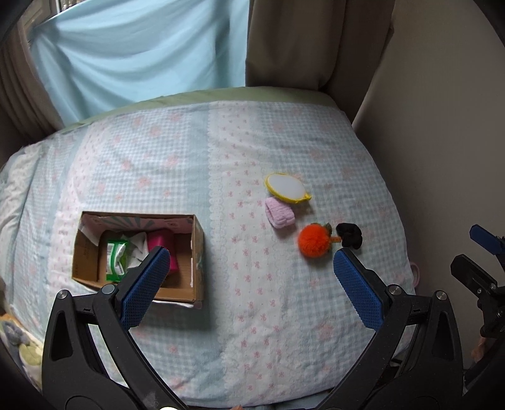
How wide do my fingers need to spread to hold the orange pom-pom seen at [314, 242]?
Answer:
0.072 m
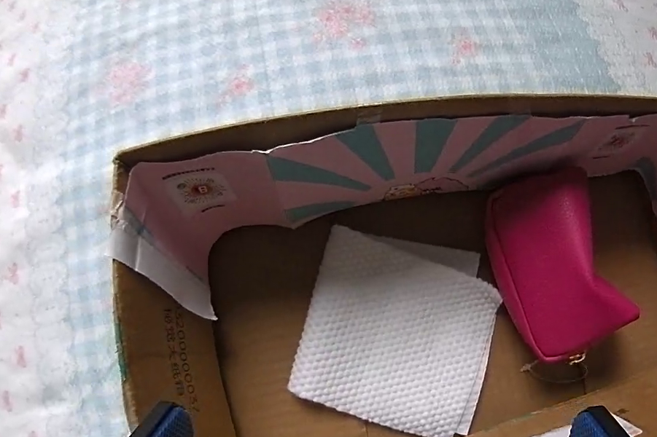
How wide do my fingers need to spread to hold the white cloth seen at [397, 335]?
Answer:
0.105 m
